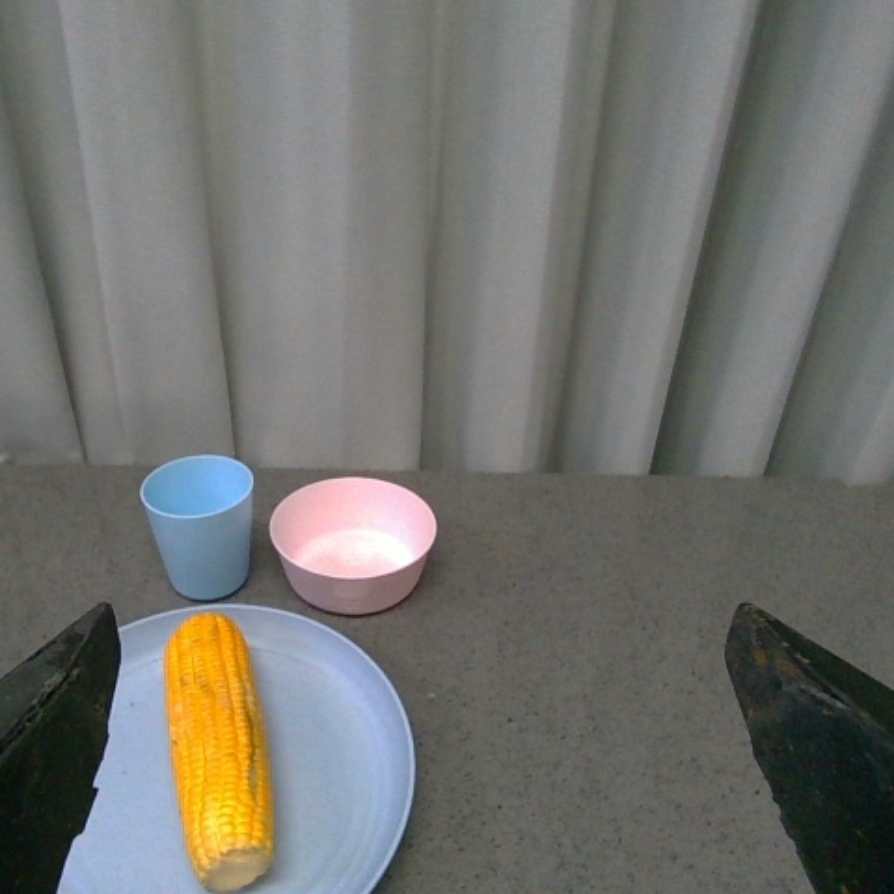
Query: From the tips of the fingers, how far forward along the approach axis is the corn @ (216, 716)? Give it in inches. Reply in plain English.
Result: The approach depth from the fingertips to the corn @ (216, 716) is about 7.4 inches.
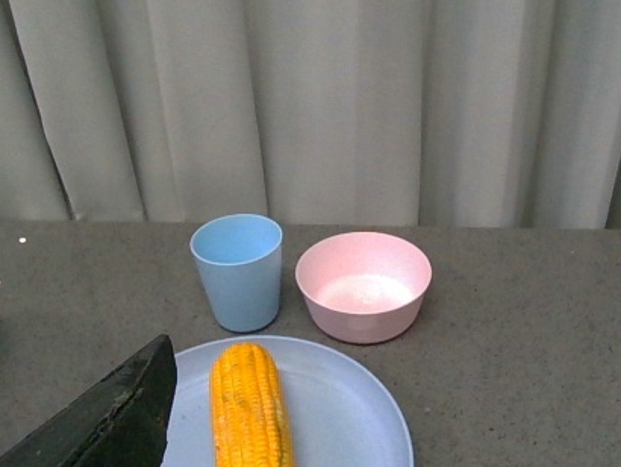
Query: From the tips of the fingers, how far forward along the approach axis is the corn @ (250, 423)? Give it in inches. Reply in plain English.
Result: The approach depth from the fingertips to the corn @ (250, 423) is about 7.5 inches.
